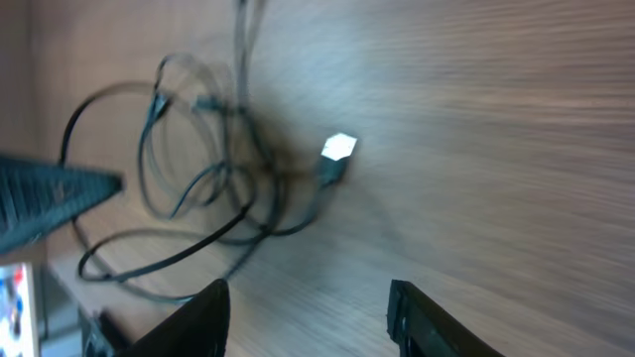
point (600, 214) depth estimate (centimetres): 12.8
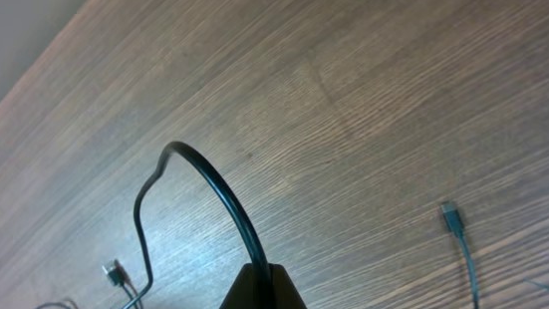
point (361, 189) depth estimate (centimetres): 28.8
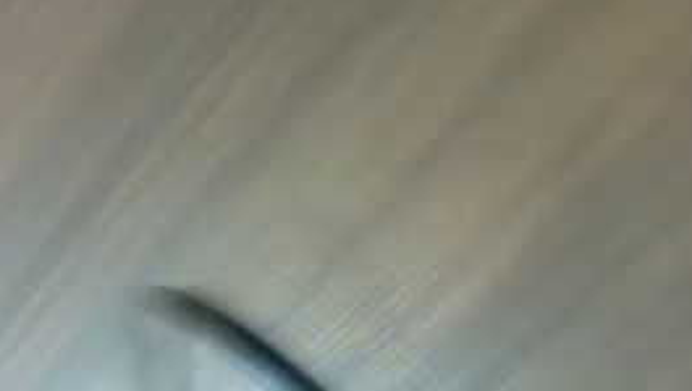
point (79, 334) depth estimate (centimetres): 38.5
